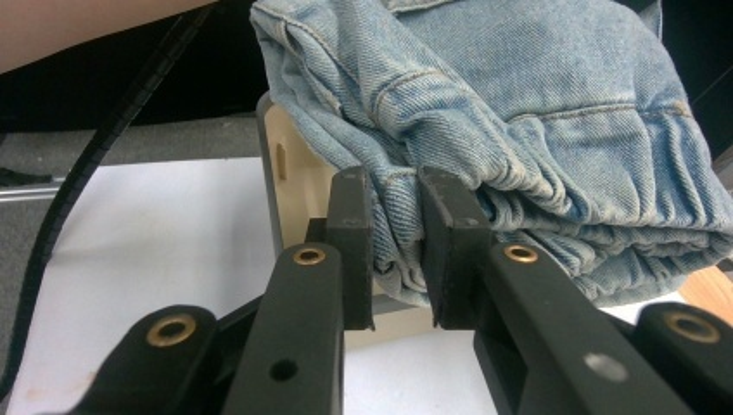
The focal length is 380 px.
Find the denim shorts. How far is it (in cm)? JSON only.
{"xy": [535, 111], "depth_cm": 13.2}
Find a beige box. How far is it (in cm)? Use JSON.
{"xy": [298, 185], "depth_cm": 32.6}
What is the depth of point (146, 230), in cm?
29.3
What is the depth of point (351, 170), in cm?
11.0
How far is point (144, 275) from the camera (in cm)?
27.0
